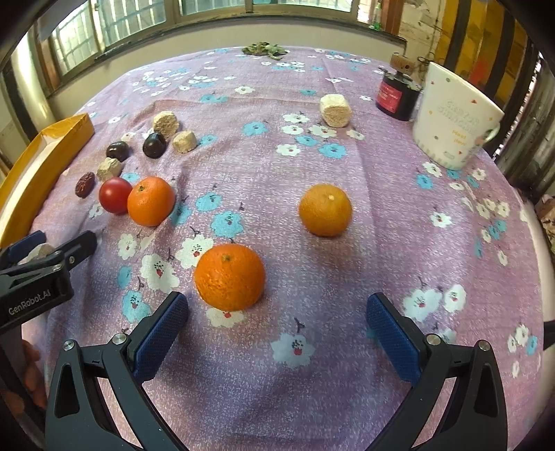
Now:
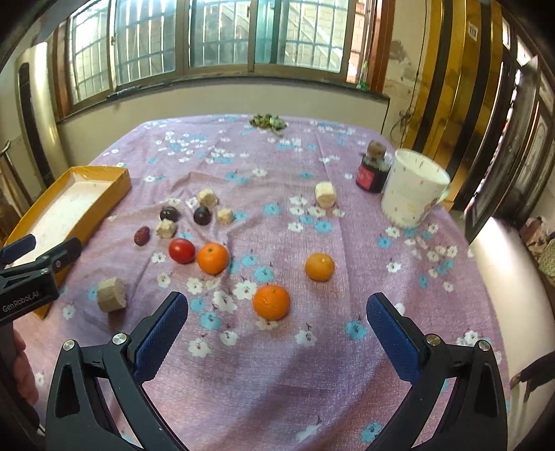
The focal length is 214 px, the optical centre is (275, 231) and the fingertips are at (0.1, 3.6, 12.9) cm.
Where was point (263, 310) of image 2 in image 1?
[207, 293]
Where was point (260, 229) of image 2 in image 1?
[233, 154]
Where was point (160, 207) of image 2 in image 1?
[109, 145]
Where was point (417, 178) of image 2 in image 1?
[468, 93]
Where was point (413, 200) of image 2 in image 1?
[462, 126]
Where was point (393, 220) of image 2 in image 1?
[432, 153]
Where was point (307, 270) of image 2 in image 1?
[302, 216]
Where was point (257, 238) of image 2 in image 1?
[227, 167]
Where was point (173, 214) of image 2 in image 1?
[122, 150]
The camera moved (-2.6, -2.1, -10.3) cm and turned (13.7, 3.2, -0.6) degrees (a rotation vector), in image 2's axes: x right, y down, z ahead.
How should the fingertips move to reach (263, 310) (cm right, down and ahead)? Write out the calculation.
In image 1: (207, 293)
Lens distortion: small
With the camera's turn undone = (207, 293) rotated by (-13.7, -3.2, 0.6) degrees = (184, 355)
Disparity in x = 184 − 263 = -79 px
Pixels from centre = 184 − 275 = -91 px
Depth = (focal length × move right − pixels from centre × move ahead) ÷ disparity = (214 × (-2.6) − (-91) × (-10.3)) ÷ (-79) = (-556.4 − 937.3) ÷ (-79) = -1493.7 ÷ (-79) = 18.9 cm
Right of the camera ≈ -1.2 cm
Down from the camera ≈ 7.3 cm
Offset = (right, down, depth) − fingertips = (-1.2, 7.3, 18.9) − (0.1, 3.6, 12.9) = (-1.3, 3.7, 6.0) cm
Between the fingers? no
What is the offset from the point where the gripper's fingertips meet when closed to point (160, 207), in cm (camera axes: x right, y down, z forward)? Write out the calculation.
In image 1: (109, 145)
Lens distortion: too large to triangulate
Estimated depth ≈ 29.3 cm
Right of the camera ≈ -17.7 cm
Down from the camera ≈ -3.6 cm
Offset = (right, down, depth) − fingertips = (-17.7, -3.6, 29.3) − (0.1, 3.6, 12.9) = (-17.8, -7.2, 16.4) cm
Between the fingers? no
